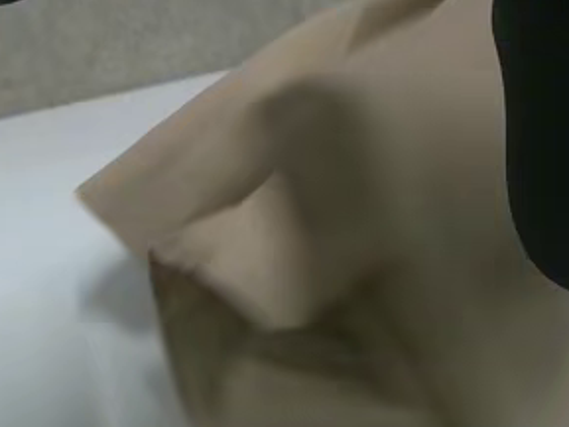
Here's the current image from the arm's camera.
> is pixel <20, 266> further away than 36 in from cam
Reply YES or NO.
NO.
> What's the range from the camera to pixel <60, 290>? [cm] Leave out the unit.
35.3
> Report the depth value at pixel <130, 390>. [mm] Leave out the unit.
280
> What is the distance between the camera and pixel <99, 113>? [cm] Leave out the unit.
62.4
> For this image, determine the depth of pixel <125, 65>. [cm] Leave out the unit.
67.5
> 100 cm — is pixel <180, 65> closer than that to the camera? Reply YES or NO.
YES.
